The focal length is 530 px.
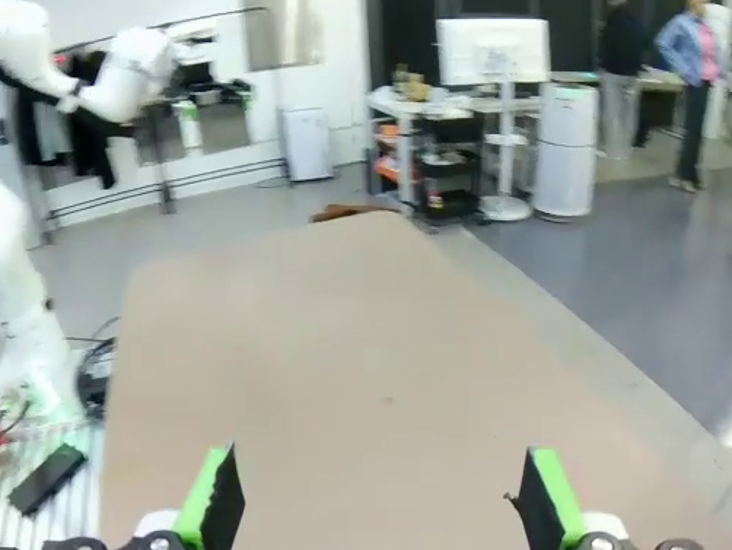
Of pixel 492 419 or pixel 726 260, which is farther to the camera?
pixel 726 260

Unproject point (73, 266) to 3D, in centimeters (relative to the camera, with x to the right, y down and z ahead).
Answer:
(-200.9, -8.7, 320.2)

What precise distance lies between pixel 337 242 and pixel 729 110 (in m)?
6.84

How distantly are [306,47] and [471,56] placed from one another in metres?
1.60

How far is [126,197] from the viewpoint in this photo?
4012mm

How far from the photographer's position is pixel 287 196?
400.1 centimetres

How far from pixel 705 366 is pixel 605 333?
0.49 m

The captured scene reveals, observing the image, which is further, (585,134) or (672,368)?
(585,134)

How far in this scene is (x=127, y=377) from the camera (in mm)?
687

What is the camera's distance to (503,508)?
1.518 feet

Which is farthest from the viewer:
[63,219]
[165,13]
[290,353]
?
[63,219]

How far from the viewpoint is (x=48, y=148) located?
132.59 inches

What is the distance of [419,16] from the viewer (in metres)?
4.24

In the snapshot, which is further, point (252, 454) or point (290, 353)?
point (290, 353)

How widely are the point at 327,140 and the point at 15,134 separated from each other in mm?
2496

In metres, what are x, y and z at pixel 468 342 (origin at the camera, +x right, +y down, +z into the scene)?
(0.143, 0.092, 0.707)

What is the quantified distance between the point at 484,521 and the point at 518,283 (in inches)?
90.23

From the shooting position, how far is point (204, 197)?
4.18 metres

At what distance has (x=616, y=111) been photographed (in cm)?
409.1

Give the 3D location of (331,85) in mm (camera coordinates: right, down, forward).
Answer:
(-285, -1627, 4262)

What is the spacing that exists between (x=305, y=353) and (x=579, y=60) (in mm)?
5421

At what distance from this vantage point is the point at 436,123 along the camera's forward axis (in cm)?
295.5

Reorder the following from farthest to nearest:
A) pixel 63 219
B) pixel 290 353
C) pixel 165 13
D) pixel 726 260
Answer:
pixel 63 219, pixel 165 13, pixel 726 260, pixel 290 353
